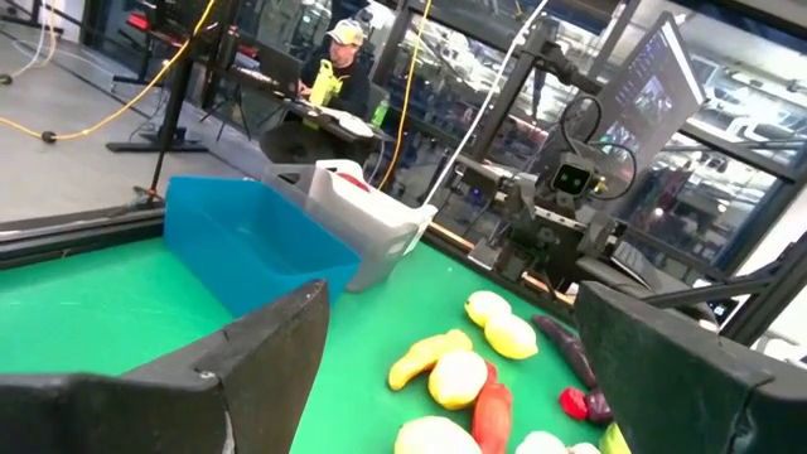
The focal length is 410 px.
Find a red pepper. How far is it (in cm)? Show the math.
Location: (492, 423)
Endpoints: (473, 418), (511, 418)
Span in the image = 511 - 473 = 38 px
Real span ≈ 3.5 cm
Distance = focal length * real span / span in the image = 410 * 3.5 / 38 = 37.8 cm
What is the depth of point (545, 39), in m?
1.068
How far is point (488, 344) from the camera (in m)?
0.538
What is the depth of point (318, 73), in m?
2.336
